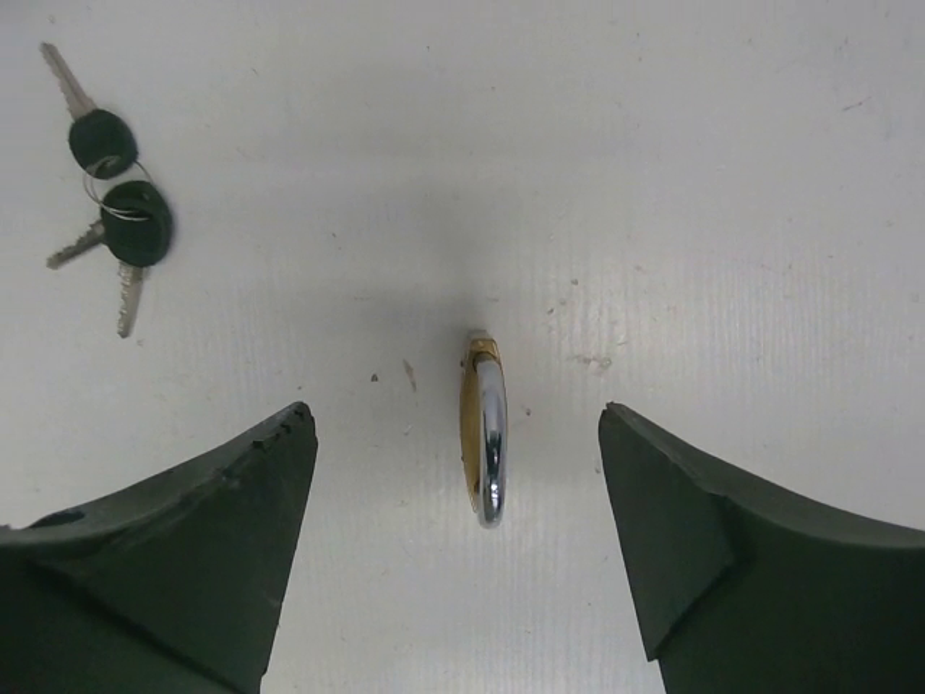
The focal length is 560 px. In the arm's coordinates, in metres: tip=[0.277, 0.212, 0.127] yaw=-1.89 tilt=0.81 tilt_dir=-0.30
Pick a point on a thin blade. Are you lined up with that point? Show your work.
Thin blade: pixel (81, 104)
Going straight down, the gripper lands at: (464, 374)
Gap right in the image ≈ -0.171 m
Gap up in the image ≈ 0.118 m
Image right, in the arm's axes = (cos(yaw), sin(yaw)) = (cos(-1.89), sin(-1.89)) = (-0.314, -0.949)
Image up, in the arm's axes = (-sin(yaw), cos(yaw)) = (0.949, -0.314)
Move = gap right × image right + gap up × image up = -0.171 × (-0.314, -0.949) + 0.118 × (0.949, -0.314) = (0.166, 0.125) m
Goal = tip + move = (0.277, 0.212) + (0.166, 0.125) = (0.443, 0.337) m
Length of the move = √(0.166² + 0.125²) = 0.208 m
Lined up (within 0.02 m)? 0.208 ≥ 0.02, so no
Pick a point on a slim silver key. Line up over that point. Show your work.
Slim silver key: pixel (94, 234)
Going straight down, the gripper lands at: (464, 374)
Gap right in the image ≈ -0.168 m
Gap up in the image ≈ 0.062 m
Image right, in the arm's axes = (cos(yaw), sin(yaw)) = (cos(-1.89), sin(-1.89)) = (-0.314, -0.949)
Image up, in the arm's axes = (-sin(yaw), cos(yaw)) = (0.949, -0.314)
Move = gap right × image right + gap up × image up = -0.168 × (-0.314, -0.949) + 0.062 × (0.949, -0.314) = (0.112, 0.140) m
Goal = tip + move = (0.277, 0.212) + (0.112, 0.140) = (0.389, 0.352) m
Length of the move = √(0.112² + 0.140²) = 0.179 m
Lined up before moving (within 0.02 m)? 0.179 ≥ 0.02, so no
